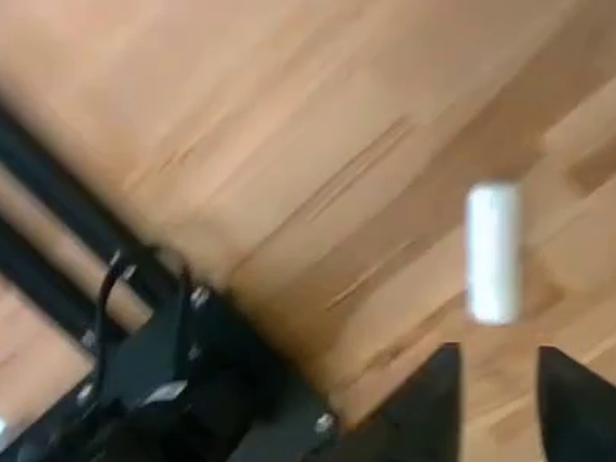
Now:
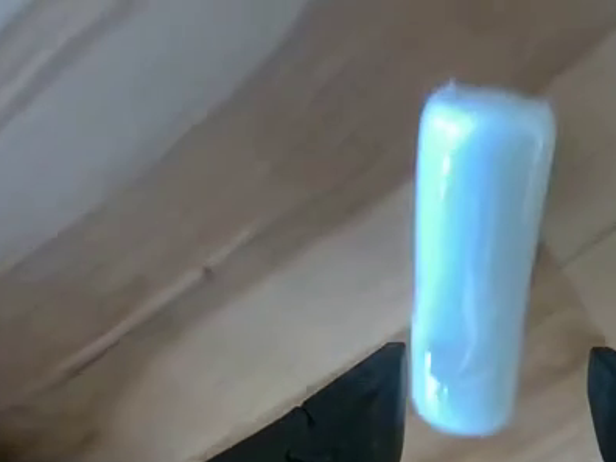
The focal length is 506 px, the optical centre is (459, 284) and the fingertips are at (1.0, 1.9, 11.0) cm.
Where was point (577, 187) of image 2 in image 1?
[536, 218]
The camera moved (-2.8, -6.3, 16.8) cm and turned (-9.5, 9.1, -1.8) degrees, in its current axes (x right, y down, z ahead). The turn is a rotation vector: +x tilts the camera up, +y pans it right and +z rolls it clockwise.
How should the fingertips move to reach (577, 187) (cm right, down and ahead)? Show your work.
In image 1: (536, 218)
Lens distortion: small
With the camera's turn undone = (536, 218) rotated by (9.5, -9.1, 1.8) degrees = (460, 132)
Parallax in x = 460 - 577 = -117 px
Pixels from centre = 460 - 459 = 1 px
Depth = (focal length * move right - pixels from centre * move ahead) / parallax = (506 * (-2.8) - 1 * 16.8) / (-117) = (-1416.8 - 16.8) / (-117) = -1433.6 / (-117) = 12.3 cm
Right of the camera = (x - centre x) * depth / focal length = (577 - 459) * 12.3 / 506 = 2.9 cm
Down from the camera = (y - centre y) * depth / focal length = (187 - 284) * 12.3 / 506 = -2.4 cm
From the fingertips = (right, down, depth) - fingertips = (2.9, -2.4, 12.3) - (1.0, 1.9, 11.0) = (1.9, -4.3, 1.3) cm
Is that point where the fingertips would close? no
